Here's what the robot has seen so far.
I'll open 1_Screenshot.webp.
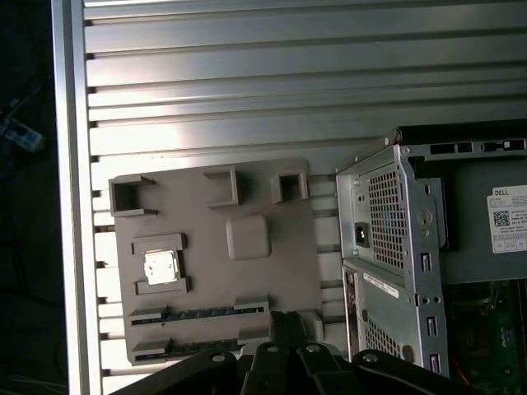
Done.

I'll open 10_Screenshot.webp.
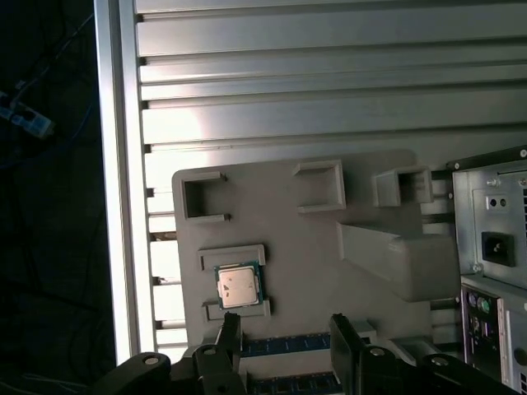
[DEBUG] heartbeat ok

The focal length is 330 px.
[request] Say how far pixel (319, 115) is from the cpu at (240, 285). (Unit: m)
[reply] 0.166 m
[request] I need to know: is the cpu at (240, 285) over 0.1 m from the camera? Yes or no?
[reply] yes
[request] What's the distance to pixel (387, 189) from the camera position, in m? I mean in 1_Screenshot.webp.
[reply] 0.257 m
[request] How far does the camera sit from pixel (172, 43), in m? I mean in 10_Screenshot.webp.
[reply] 0.293 m
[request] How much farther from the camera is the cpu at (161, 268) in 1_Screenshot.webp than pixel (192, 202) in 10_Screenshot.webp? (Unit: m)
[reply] 0.080 m
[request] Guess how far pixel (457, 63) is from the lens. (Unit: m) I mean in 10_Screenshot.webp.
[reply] 0.298 m
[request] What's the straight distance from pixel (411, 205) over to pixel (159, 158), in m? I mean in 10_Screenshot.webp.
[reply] 0.230 m
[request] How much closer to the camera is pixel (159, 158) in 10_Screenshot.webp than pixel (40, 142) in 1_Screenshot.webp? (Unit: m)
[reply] 0.874 m
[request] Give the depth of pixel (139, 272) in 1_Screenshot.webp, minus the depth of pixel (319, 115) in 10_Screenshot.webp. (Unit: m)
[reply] 0.056 m
